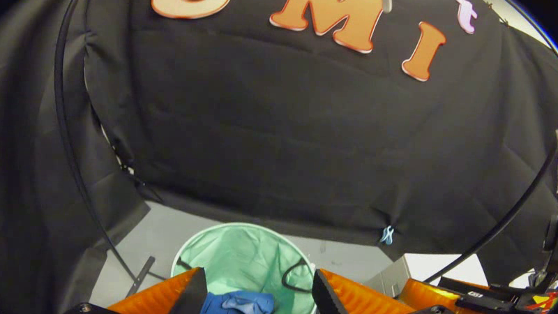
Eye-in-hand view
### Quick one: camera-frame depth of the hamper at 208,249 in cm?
roughly 59.6 cm

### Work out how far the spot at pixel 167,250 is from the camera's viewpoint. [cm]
roughly 86.7 cm

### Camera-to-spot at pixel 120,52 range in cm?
roughly 59.0 cm

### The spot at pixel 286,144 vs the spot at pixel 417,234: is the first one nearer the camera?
yes

